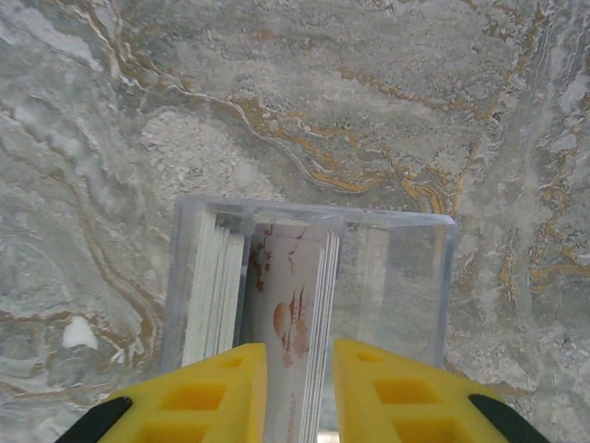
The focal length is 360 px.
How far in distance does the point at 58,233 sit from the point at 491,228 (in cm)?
22.7

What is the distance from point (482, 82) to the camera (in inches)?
6.52

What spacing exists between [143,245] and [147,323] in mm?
42

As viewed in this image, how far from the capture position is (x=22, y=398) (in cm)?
20.1

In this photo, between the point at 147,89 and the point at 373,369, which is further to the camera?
the point at 147,89

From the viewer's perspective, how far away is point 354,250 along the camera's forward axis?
0.563 ft

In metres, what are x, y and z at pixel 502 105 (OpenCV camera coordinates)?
(0.095, -0.053, 0.163)

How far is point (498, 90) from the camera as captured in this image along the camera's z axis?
0.164 meters

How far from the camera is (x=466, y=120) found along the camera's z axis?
16.6 cm

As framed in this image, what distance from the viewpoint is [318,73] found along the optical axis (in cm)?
18.1

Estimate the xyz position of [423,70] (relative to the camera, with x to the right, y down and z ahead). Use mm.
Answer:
(61, -72, 171)

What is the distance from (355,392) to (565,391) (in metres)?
0.141

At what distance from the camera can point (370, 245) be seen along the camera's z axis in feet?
0.560

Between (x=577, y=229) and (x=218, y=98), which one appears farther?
(x=218, y=98)

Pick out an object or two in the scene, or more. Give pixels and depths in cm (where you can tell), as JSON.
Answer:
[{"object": "clear box", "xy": [406, 277]}, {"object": "cards", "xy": [287, 305], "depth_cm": 12.6}]

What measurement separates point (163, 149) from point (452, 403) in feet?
0.590

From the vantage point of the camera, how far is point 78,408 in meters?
0.194

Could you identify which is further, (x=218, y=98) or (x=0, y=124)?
(x=0, y=124)
